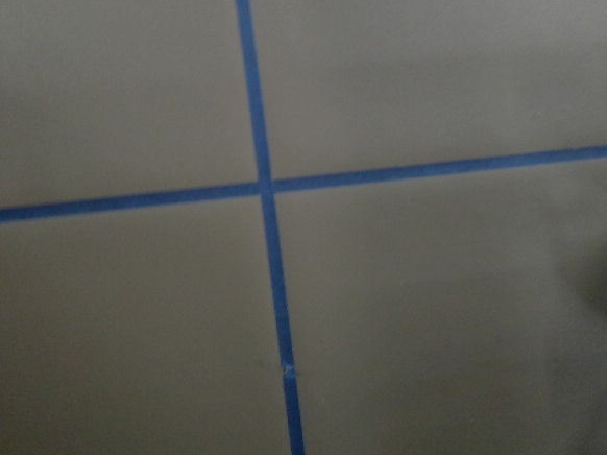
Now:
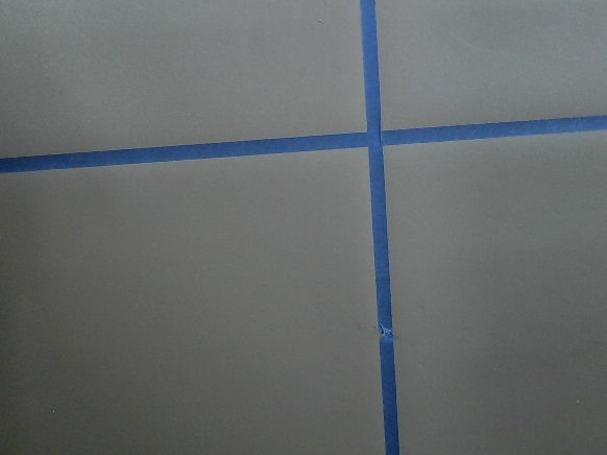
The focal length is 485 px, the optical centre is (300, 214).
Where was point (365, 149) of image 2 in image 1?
[257, 197]
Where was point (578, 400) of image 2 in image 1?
[469, 418]
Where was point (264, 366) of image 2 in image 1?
[172, 411]
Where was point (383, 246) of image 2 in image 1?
[280, 288]
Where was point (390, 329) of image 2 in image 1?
[292, 365]
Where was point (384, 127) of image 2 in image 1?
[273, 177]
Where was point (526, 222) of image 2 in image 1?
[410, 258]
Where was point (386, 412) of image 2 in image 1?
[292, 445]
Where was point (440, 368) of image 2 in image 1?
[341, 399]
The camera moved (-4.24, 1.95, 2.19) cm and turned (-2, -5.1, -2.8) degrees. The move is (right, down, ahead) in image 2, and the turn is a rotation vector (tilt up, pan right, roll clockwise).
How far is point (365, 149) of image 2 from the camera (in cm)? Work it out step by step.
In image 1: (257, 197)
Lens distortion: small
Corrected for the turn = (257, 197) rotated by (2, 5.1, 2.8) degrees = (302, 179)
Parallax in x = 302 - 365 = -63 px
Pixels from centre = 302 - 300 = 2 px
Depth = (focal length * move right - pixels from centre * move ahead) / parallax = (485 * (-4.24) - 2 * 2.19) / (-63) = (-2056.4 - 4.38) / (-63) = -2060.78 / (-63) = 32.7 cm
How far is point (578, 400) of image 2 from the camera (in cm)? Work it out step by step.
In image 1: (469, 418)
Lens distortion: small
Corrected for the turn = (469, 418) rotated by (2, 5.1, 2.8) degrees = (506, 414)
Parallax in x = 506 - 578 = -72 px
Pixels from centre = 506 - 300 = 206 px
Depth = (focal length * move right - pixels from centre * move ahead) / parallax = (485 * (-4.24) - 206 * 2.19) / (-72) = (-2056.4 - 451.14) / (-72) = -2507.54 / (-72) = 34.8 cm
